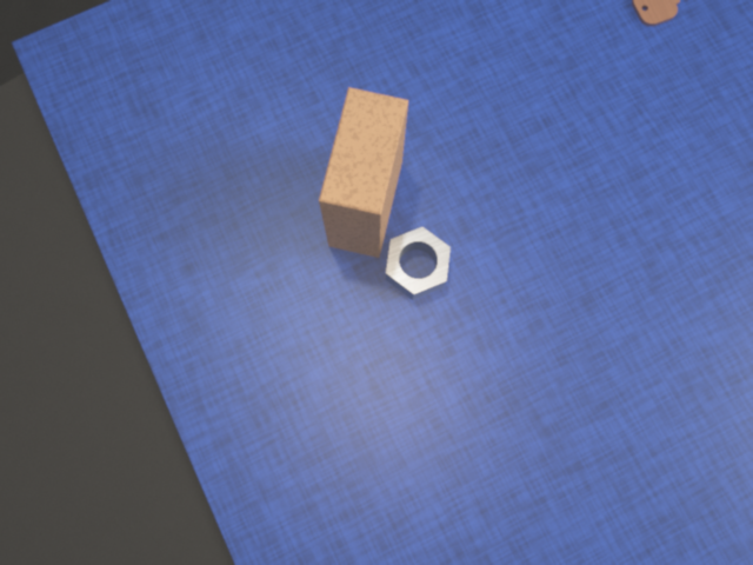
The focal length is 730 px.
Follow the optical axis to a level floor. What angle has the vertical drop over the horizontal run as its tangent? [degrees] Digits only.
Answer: 77
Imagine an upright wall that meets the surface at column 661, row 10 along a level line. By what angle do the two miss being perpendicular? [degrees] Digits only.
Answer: 0
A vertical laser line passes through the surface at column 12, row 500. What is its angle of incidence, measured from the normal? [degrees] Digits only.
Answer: 0
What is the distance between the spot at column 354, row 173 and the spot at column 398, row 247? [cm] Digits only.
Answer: 6.7
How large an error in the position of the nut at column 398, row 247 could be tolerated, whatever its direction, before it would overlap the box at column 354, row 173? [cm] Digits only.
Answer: 0.4
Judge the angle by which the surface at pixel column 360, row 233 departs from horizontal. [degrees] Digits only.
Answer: 90
